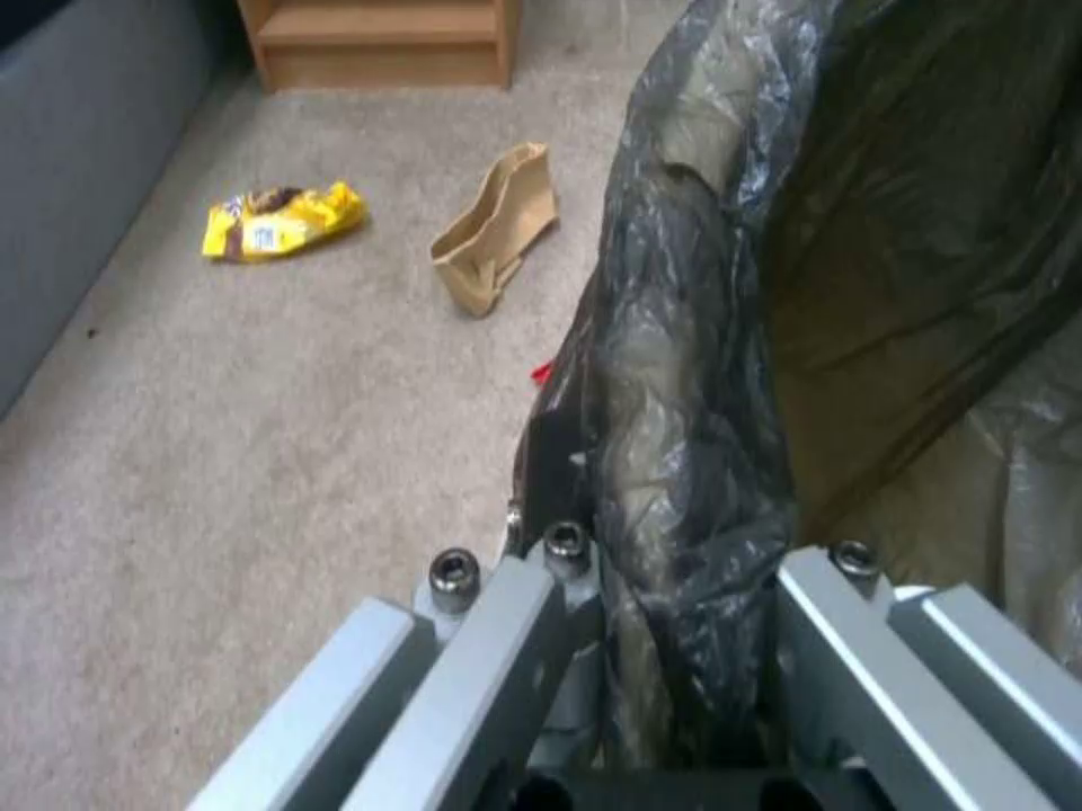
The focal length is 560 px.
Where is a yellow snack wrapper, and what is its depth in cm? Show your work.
Pixel: (254, 226)
Edges: (205, 236), (366, 204)
Size in the image = sqrt((366 - 205)^2 + (236 - 204)^2) = 164 px
True size: about 19.1 cm
Depth = focal length * true size / size in the image = 560 * 19.1 / 164 = 65.2 cm
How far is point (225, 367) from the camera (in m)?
0.563
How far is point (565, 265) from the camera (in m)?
0.626
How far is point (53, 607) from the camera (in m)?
0.432
